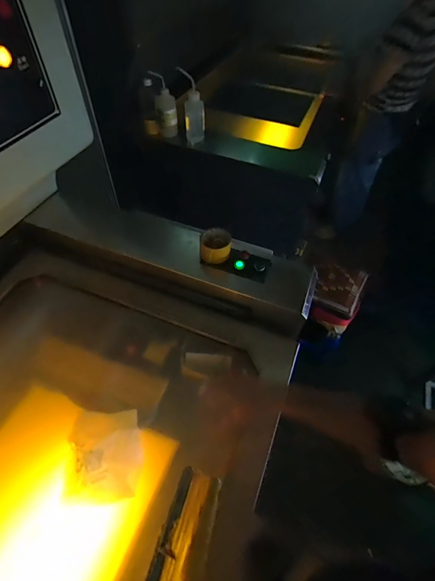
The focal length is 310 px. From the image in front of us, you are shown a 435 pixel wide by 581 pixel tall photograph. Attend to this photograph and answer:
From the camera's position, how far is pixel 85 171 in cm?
137.0

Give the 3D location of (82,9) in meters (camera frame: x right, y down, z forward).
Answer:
(-0.639, -1.323, 1.445)

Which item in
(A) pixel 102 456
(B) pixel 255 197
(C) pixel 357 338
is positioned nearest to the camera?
(A) pixel 102 456

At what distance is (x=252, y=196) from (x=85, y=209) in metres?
0.81

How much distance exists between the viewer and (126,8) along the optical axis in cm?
138.6

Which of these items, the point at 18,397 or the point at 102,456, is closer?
the point at 102,456

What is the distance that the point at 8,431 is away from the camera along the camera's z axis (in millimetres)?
830

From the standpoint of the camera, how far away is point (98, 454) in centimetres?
71.1

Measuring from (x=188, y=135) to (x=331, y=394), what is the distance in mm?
1022

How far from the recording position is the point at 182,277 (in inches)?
31.86

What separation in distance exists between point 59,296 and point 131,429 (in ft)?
1.46

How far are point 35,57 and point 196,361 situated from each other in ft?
2.52

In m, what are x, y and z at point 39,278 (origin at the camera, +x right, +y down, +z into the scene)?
(-0.519, -0.036, 0.895)

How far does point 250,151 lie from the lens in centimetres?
169.6

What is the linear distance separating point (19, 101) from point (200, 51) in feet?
3.98

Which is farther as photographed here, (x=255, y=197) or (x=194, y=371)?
(x=255, y=197)

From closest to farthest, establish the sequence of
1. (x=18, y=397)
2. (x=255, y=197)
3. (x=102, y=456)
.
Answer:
(x=102, y=456)
(x=18, y=397)
(x=255, y=197)

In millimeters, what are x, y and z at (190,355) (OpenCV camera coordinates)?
(-78, 189, 894)

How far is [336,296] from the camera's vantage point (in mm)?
1326

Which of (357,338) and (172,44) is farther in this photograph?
(357,338)

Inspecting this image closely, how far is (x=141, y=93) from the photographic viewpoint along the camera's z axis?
1.23 meters

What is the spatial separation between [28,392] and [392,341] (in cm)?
157.3

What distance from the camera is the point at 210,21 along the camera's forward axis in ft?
4.47
